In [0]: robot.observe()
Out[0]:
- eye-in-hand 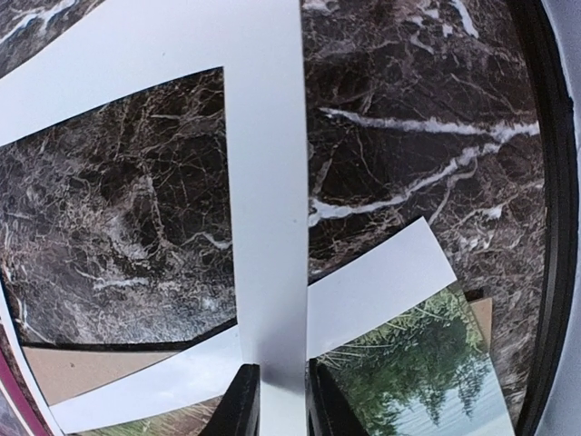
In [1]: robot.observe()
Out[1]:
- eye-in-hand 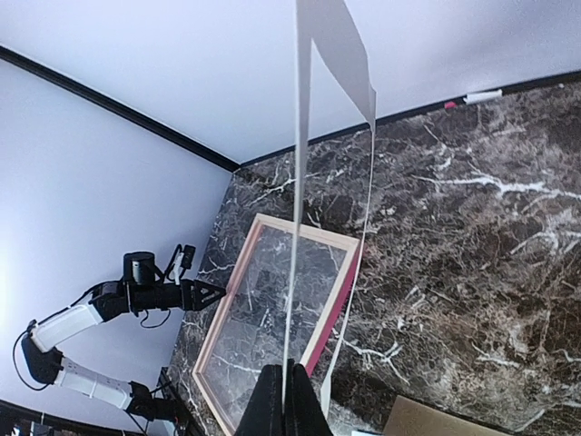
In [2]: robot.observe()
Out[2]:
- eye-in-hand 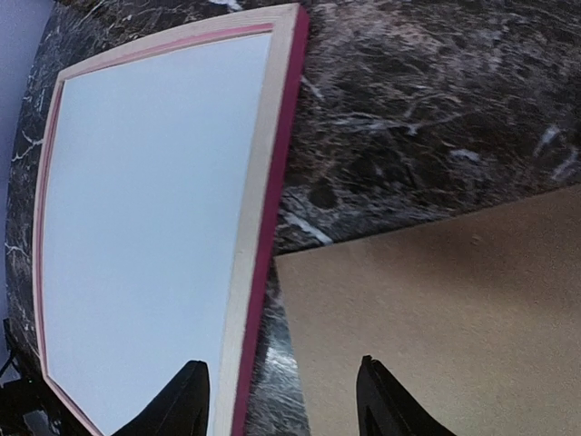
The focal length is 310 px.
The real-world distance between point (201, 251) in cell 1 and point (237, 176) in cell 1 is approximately 265 mm.
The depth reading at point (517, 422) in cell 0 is 152 mm.
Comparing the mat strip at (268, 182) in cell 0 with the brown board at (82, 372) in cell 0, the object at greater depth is the brown board.
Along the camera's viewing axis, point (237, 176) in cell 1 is 969 mm out.
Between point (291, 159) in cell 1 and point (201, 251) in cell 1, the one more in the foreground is point (291, 159) in cell 1.
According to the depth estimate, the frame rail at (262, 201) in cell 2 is 166 mm from the camera.
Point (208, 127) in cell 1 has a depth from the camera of 837 mm.
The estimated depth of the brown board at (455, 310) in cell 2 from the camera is 138 mm.
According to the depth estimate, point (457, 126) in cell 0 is 127 mm from the camera.
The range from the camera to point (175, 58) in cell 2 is 215 mm.
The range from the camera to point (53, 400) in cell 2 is 342 mm.
